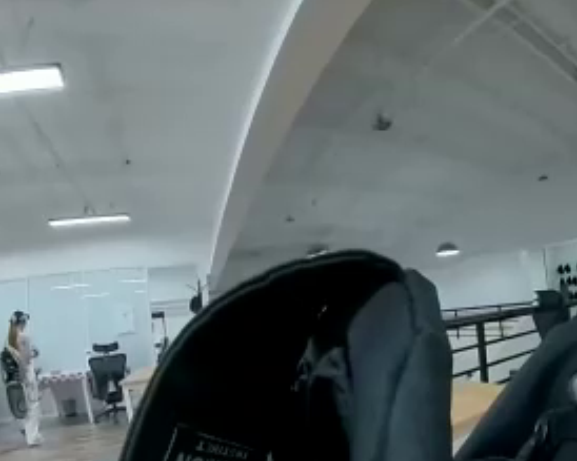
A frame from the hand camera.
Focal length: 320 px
The z-distance from the camera to the spot at pixel (272, 219) is 7.65 m.
The depth of the spot at pixel (525, 129) is 4.20 m.
The distance from the camera to the spot at pixel (335, 102) comes out to 4.16 m.
Relative to the camera, the spot at pixel (167, 139) sits at a depth of 4.79 m.
Comparing how far the spot at pixel (175, 175) and the spot at pixel (199, 264) are from the camera, the farther is the spot at pixel (199, 264).
The spot at pixel (306, 43) lies at roughly 1.34 m from the camera.
